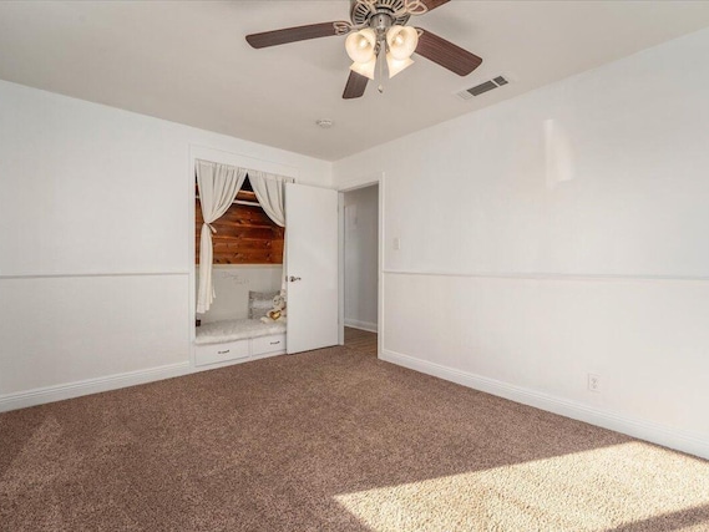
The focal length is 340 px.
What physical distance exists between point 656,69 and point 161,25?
290 centimetres

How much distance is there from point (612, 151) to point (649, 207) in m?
0.43

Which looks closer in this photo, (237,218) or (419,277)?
(419,277)

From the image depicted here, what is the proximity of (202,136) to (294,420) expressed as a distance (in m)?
2.78

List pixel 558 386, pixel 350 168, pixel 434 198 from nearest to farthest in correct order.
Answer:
pixel 558 386, pixel 434 198, pixel 350 168

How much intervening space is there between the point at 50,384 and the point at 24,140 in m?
1.85

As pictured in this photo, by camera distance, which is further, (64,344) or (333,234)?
(333,234)

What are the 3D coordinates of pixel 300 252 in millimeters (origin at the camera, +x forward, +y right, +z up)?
(4028, -640, 163)

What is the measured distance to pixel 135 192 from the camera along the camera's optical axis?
116 inches

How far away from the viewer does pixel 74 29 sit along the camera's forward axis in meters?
1.90

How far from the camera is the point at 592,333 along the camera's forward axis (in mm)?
2365

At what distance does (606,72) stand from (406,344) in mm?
2657

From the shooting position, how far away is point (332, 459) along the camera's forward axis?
1.86 m

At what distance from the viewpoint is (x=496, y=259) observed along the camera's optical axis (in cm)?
289

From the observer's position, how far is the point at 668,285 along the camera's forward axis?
2083 millimetres

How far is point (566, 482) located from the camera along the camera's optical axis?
5.63 feet

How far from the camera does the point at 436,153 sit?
3.30 meters

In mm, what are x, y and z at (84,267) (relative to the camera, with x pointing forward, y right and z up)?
(2712, -2203, -9)

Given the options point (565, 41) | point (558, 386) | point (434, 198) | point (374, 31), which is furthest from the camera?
point (434, 198)

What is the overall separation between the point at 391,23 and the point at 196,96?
1.78 meters

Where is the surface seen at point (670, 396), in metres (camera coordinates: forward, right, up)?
(2.09, 1.84, -0.76)

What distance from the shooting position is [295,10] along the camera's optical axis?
1.77 metres

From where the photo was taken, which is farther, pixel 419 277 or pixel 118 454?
pixel 419 277
